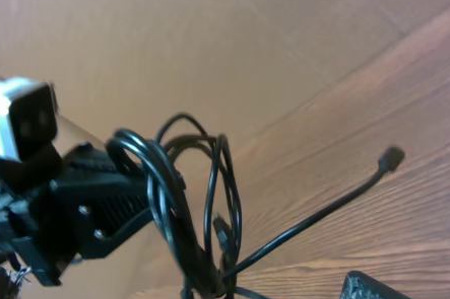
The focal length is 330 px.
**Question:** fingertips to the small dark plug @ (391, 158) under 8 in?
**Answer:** No

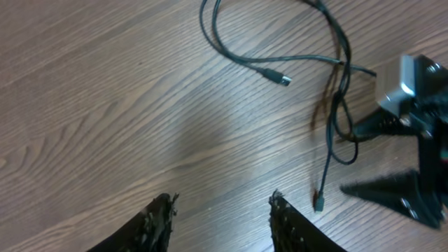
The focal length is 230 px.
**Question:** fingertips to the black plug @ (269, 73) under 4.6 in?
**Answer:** No

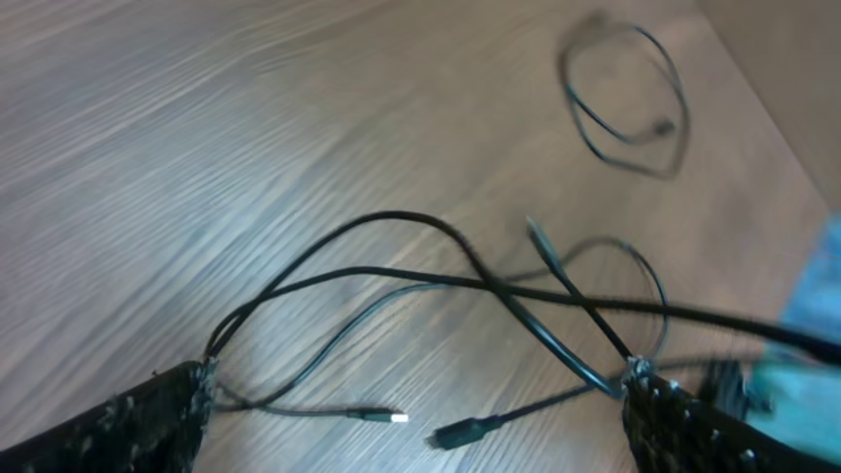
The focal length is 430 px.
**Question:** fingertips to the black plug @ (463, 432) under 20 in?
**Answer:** Yes

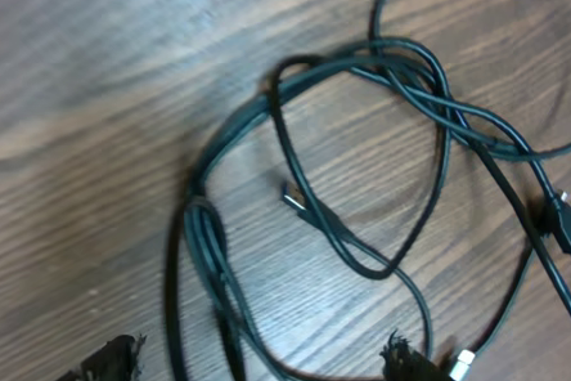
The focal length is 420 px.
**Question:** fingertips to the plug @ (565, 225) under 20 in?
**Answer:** Yes

